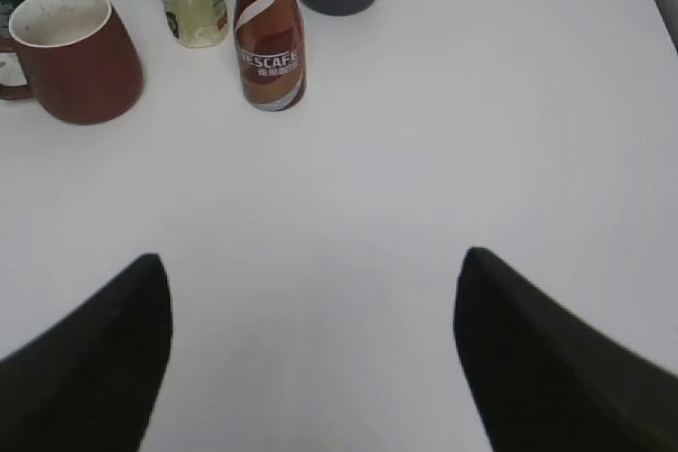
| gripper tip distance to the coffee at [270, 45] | 32.2 centimetres. |
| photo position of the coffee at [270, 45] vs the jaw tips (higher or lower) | Higher. |
